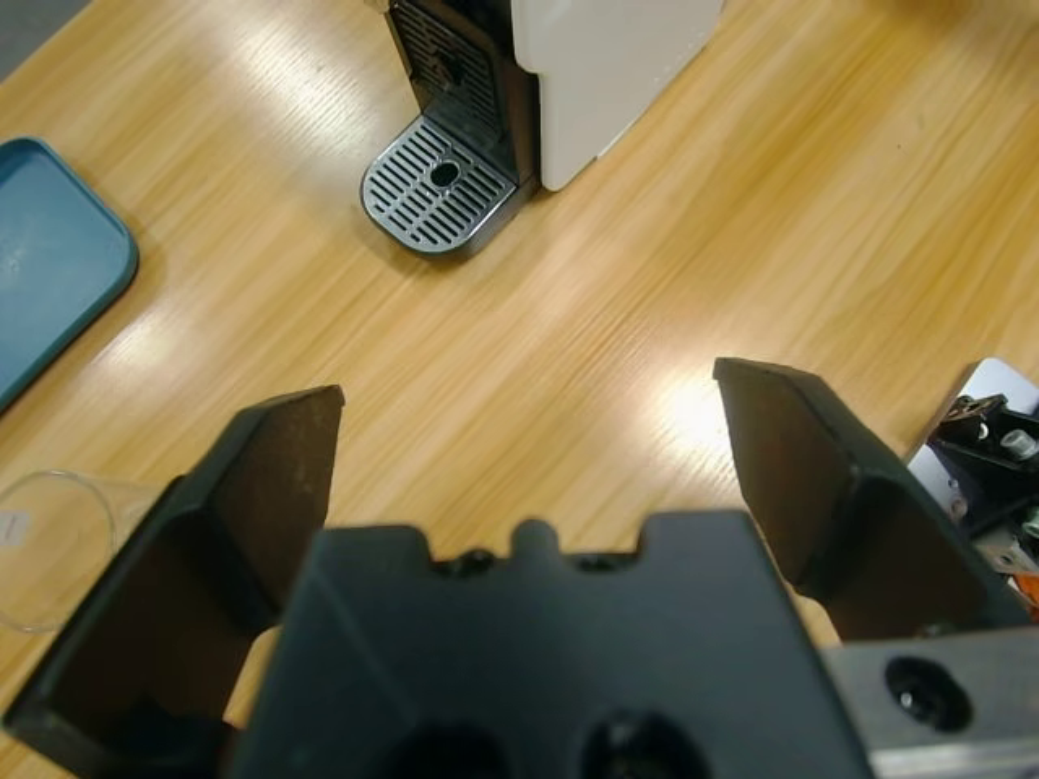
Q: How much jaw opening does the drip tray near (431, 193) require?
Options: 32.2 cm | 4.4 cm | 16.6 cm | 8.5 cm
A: 8.5 cm
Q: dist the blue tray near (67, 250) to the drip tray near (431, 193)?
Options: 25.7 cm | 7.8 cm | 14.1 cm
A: 25.7 cm
